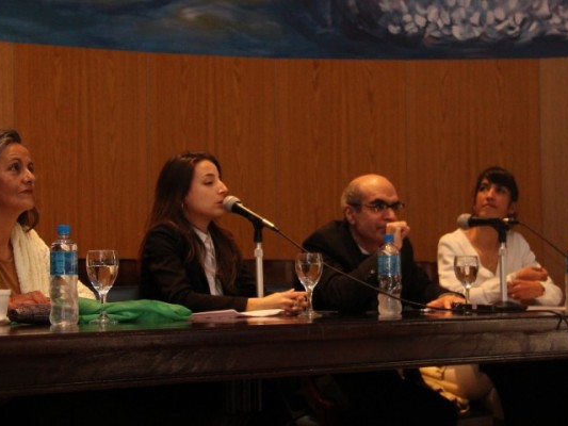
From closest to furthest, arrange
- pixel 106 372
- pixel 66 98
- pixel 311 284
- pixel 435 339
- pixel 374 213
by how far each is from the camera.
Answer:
1. pixel 106 372
2. pixel 435 339
3. pixel 311 284
4. pixel 374 213
5. pixel 66 98

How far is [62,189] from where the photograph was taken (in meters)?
5.36

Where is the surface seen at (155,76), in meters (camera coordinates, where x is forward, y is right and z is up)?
(5.60, -0.67, 0.71)

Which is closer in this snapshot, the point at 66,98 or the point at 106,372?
the point at 106,372

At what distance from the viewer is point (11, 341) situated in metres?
1.96

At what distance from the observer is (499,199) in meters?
4.86

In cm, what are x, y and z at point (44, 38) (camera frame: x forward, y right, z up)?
(560, -125, 91)

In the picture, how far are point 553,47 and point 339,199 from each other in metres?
1.53

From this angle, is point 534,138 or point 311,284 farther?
point 534,138

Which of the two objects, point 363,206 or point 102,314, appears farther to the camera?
point 363,206

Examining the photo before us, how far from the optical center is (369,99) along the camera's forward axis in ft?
19.5

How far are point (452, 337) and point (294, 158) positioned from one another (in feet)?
11.0

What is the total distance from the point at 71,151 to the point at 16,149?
1.99 meters

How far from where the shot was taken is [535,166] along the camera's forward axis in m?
6.01

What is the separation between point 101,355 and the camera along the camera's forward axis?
6.75 feet

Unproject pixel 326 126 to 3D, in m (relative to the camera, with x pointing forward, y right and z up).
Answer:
(5.87, 0.23, 0.47)

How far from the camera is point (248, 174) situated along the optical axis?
573cm

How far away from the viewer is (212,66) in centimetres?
573

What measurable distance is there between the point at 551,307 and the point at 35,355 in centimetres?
207

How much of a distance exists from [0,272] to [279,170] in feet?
8.88

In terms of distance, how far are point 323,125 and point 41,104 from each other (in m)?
1.52

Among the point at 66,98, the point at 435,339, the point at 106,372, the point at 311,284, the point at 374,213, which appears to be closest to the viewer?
the point at 106,372

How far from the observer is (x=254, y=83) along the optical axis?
228 inches
